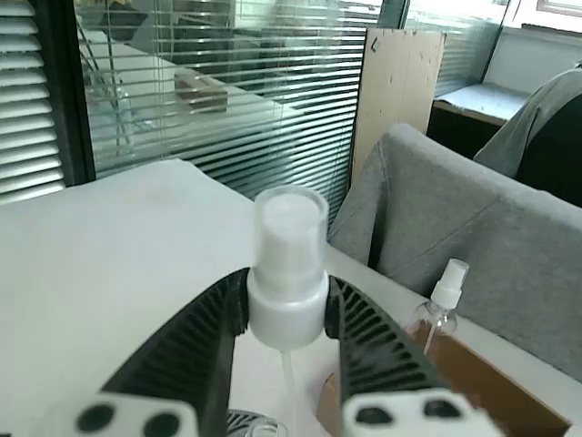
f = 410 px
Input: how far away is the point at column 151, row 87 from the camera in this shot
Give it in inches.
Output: 30.5 in from the camera.
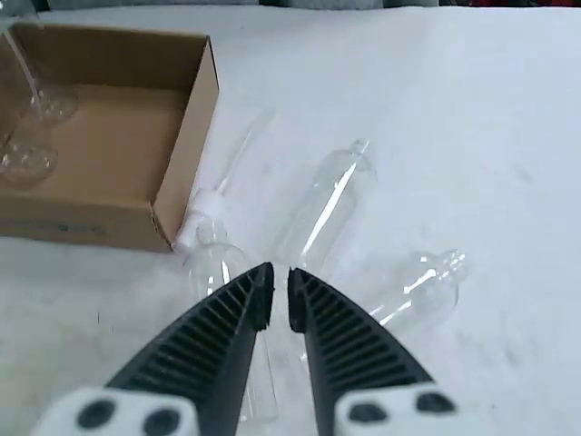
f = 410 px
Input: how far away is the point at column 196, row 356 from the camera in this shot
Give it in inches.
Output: 3.6 in from the camera.
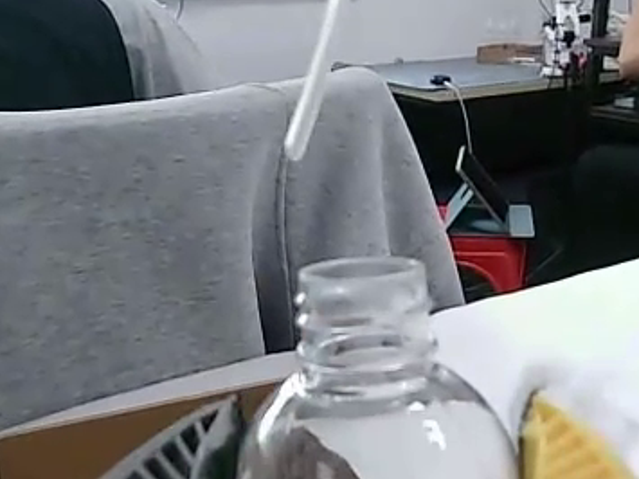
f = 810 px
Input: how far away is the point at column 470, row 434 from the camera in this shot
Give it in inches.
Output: 4.5 in from the camera.
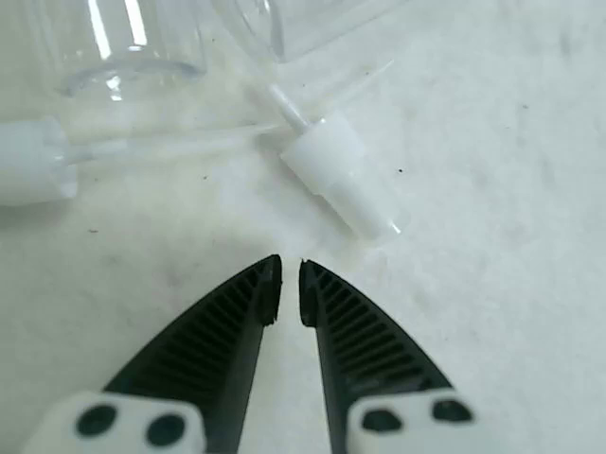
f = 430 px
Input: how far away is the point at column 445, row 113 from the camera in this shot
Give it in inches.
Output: 6.3 in from the camera.
